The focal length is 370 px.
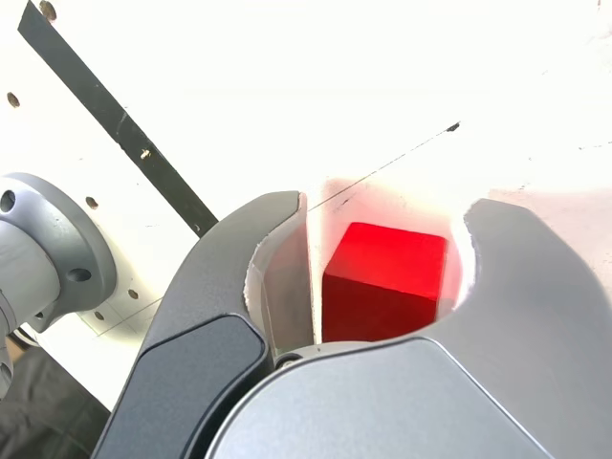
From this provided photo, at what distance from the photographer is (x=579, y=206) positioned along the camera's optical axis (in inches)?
5.04

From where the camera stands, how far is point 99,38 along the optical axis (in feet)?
0.54

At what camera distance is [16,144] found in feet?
0.73

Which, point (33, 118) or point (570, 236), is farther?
point (33, 118)

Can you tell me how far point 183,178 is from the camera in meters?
0.19

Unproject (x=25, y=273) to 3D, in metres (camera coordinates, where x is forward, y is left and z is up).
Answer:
(0.217, 0.163, -0.026)

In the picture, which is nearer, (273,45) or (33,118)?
(273,45)

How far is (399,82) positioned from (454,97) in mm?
19

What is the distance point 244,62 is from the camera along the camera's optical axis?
0.15 metres

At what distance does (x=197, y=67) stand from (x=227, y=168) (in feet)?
0.15

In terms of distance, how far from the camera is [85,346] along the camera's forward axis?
1.073ft

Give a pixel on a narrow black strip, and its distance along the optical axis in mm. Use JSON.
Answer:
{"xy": [115, 115], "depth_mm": 184}

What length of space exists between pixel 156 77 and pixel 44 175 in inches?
4.66

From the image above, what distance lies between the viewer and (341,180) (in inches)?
6.16

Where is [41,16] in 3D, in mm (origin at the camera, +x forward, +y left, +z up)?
(170, 120, 98)

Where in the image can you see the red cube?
(387, 276)

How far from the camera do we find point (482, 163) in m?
0.13

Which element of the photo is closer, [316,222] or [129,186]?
[316,222]

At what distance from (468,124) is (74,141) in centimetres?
19.8
